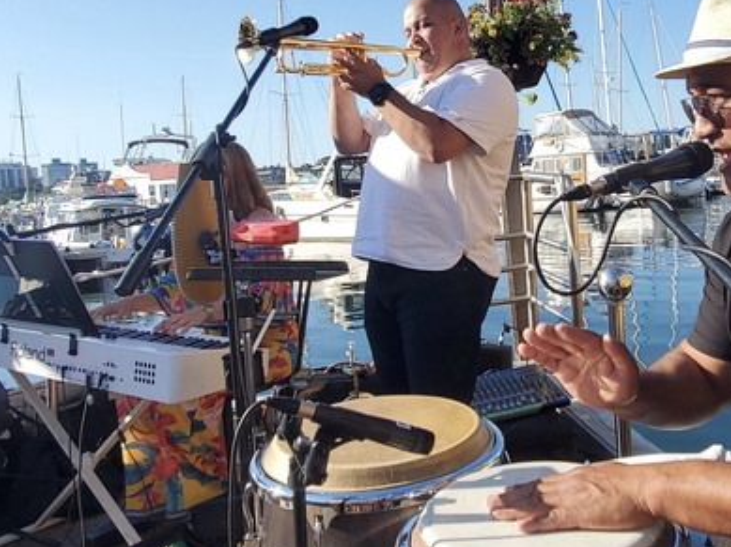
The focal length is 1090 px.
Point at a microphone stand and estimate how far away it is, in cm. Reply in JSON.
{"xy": [239, 344], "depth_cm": 175.2}
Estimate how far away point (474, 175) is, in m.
2.227
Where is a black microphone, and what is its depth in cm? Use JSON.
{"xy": [357, 425], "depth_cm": 123.4}
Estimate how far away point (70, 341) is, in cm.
221.8
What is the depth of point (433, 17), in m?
2.278
